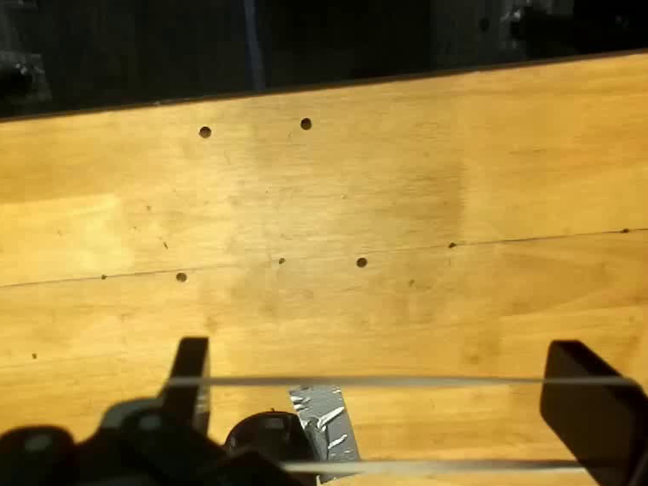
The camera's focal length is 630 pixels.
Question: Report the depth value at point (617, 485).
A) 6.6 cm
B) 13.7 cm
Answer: B) 13.7 cm

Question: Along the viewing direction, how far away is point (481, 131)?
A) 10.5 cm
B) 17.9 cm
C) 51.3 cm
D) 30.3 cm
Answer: C) 51.3 cm

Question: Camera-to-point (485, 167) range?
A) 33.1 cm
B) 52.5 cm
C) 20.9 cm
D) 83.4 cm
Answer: B) 52.5 cm

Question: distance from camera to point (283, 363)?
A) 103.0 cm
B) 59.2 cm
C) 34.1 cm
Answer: B) 59.2 cm

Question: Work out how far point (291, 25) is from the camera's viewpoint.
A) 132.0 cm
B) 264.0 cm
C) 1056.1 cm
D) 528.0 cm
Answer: A) 132.0 cm

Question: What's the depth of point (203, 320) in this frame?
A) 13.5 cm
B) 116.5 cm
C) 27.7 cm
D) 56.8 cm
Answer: D) 56.8 cm

